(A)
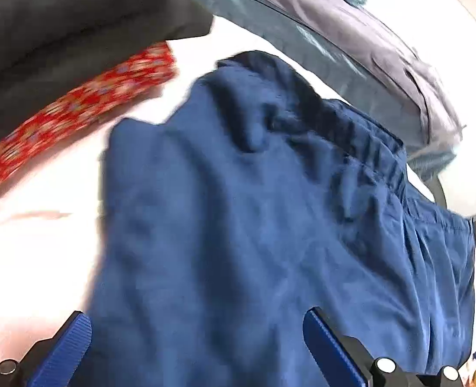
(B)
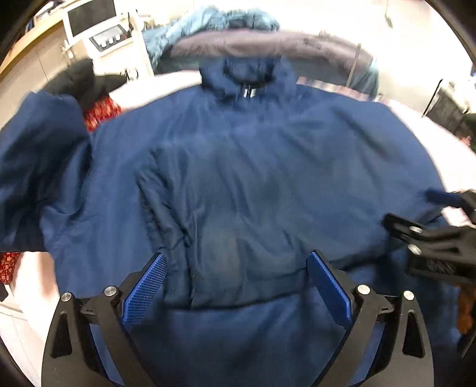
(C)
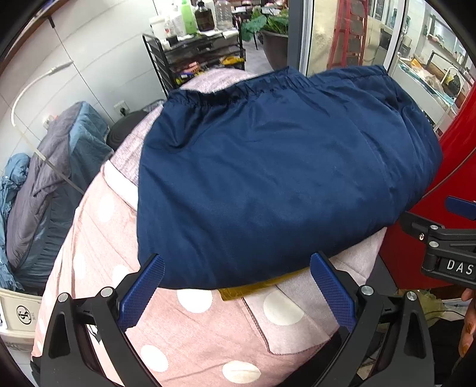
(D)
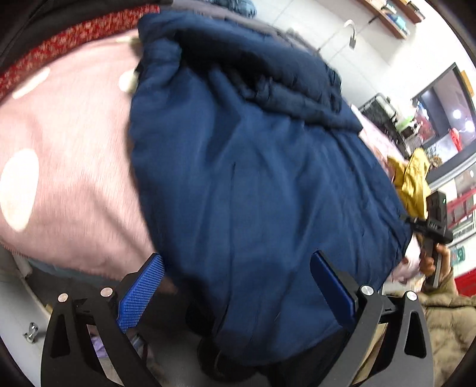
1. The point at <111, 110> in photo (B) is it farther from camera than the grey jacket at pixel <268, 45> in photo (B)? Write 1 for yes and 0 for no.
0
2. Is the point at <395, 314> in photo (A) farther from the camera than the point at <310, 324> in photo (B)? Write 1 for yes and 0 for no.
1
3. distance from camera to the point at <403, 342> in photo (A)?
Roughly 19.0 cm.
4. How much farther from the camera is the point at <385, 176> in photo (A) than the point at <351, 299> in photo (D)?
23.0 cm.
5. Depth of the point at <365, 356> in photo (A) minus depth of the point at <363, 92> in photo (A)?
Roughly -73.1 cm.
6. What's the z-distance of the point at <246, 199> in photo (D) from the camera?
Roughly 15.0 cm.
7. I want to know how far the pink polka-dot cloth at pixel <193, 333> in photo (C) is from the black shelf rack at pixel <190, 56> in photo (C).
Roughly 89.3 cm.
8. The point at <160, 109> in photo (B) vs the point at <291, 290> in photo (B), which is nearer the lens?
The point at <291, 290> in photo (B).
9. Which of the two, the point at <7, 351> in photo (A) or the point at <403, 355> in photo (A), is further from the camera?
The point at <403, 355> in photo (A).
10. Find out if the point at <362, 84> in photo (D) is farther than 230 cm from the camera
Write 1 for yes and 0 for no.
0
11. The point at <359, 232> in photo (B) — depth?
Roughly 13.2 cm.
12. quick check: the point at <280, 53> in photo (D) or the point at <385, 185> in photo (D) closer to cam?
The point at <280, 53> in photo (D).
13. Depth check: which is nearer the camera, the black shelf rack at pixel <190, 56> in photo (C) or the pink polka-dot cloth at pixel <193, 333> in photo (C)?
The pink polka-dot cloth.
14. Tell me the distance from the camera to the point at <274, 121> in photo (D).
Roughly 22.1 cm.
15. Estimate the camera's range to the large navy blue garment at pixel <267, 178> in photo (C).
Roughly 18.8 cm.
